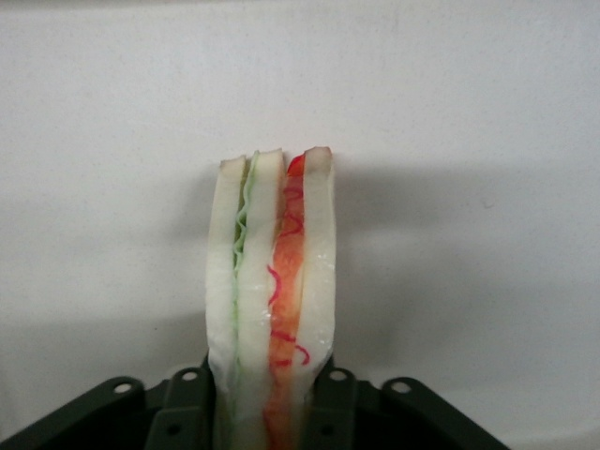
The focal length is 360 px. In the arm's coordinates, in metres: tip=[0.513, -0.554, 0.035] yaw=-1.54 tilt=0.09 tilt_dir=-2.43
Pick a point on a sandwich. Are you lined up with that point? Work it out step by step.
Sandwich: at (272, 300)
Going straight down, the gripper lands at: (276, 315)
Gap right in the image ≈ 0.001 m
Gap up in the image ≈ 0.044 m
Image right, in the arm's axes = (cos(yaw), sin(yaw)) = (cos(-1.54), sin(-1.54)) = (0.031, -1.000)
Image up, in the arm's axes = (-sin(yaw), cos(yaw)) = (1.000, 0.031)
Move = gap right × image right + gap up × image up = 0.001 × (0.031, -1.000) + 0.044 × (1.000, 0.031) = (0.044, 0.000) m
Target = tip + move = (0.513, -0.554) + (0.044, 0.000) = (0.557, -0.554) m
Length of the move = √(0.044² + 0.000²) = 0.044 m
Lined up (within 0.02 m)? 0.044 ≥ 0.02, so no
